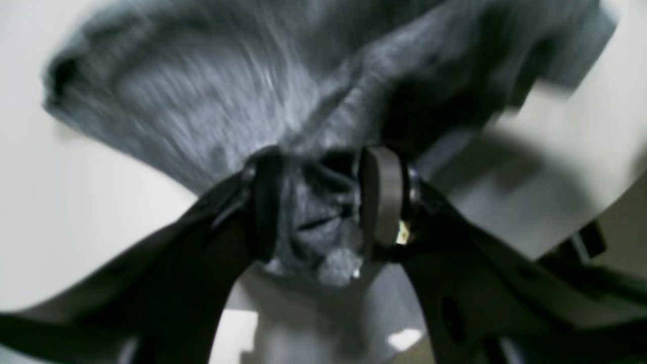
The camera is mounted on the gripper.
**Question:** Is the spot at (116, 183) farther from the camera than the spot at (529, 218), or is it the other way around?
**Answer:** spot at (116, 183)

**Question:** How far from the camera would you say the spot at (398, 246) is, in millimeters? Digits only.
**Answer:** 90

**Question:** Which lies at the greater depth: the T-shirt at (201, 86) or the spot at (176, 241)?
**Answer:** T-shirt at (201, 86)

